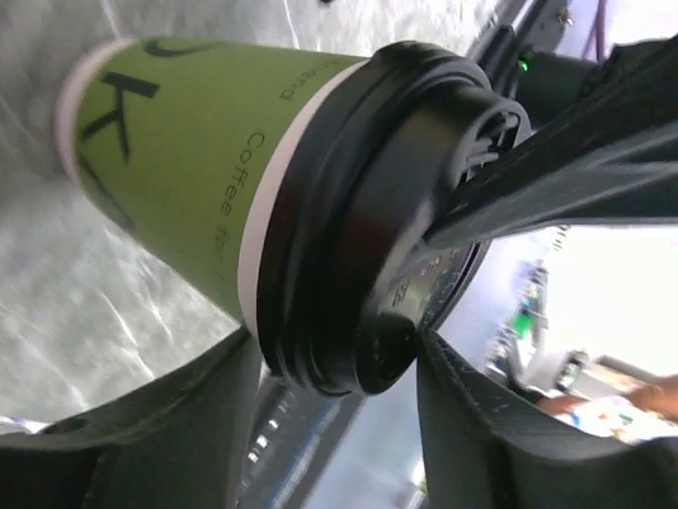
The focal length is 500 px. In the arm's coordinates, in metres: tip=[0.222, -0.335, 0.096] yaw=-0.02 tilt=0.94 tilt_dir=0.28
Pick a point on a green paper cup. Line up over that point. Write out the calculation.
Green paper cup: at (179, 130)
Where the gripper would land: (147, 232)
Error right in the picture ≈ -0.016 m (as if seen from straight overhead; perspective puts the point's pixel right of the landing spot)
Error up in the picture ≈ 0.062 m
Picture right, in the arm's axes = (cos(yaw), sin(yaw)) = (cos(-0.02), sin(-0.02)) = (1.000, -0.020)
Picture up, in the arm's axes = (-sin(yaw), cos(yaw)) = (0.020, 1.000)
Move = error right × picture right + error up × picture up = -0.016 × (1.000, -0.020) + 0.062 × (0.020, 1.000) = (-0.015, 0.062) m
Target = tip + move = (0.222, -0.335) + (-0.015, 0.062) = (0.207, -0.273) m
Distance to move = √((-0.015)² + 0.062²) = 0.064 m
Already lined up (within 0.02 m)? 0.064 ≥ 0.02, so no
